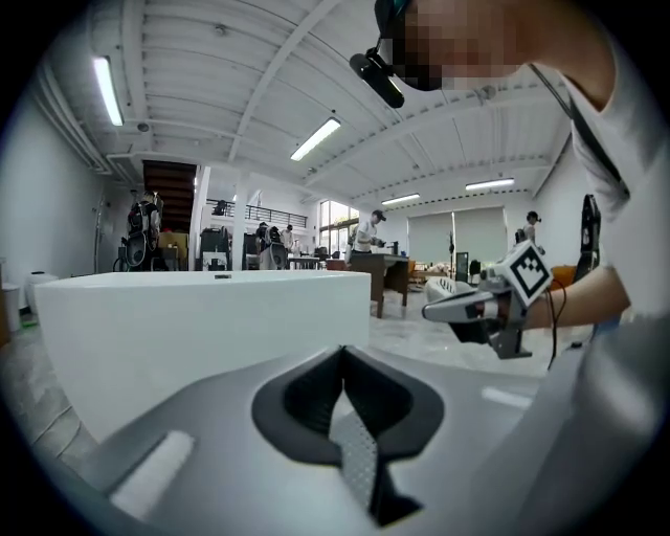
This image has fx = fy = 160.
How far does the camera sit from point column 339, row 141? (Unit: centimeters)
I'd estimate 247.8 cm.
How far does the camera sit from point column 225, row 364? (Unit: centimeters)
I'd estimate 37.3 cm.
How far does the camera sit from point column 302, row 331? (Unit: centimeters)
I'd estimate 57.3 cm.
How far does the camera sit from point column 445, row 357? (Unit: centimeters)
I'd estimate 88.0 cm.
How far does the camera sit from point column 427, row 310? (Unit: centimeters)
I'd estimate 24.6 cm.
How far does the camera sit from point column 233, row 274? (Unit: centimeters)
I'd estimate 94.6 cm.
